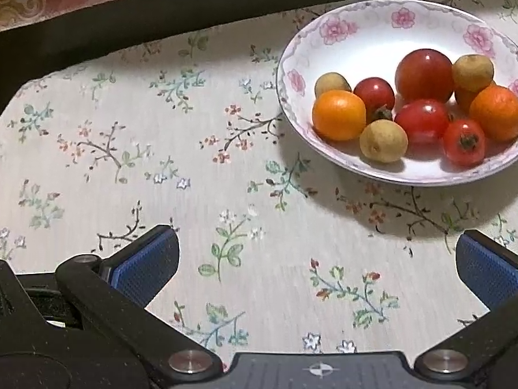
how wide would u say the small tan fruit at 384,140 is
28 millimetres
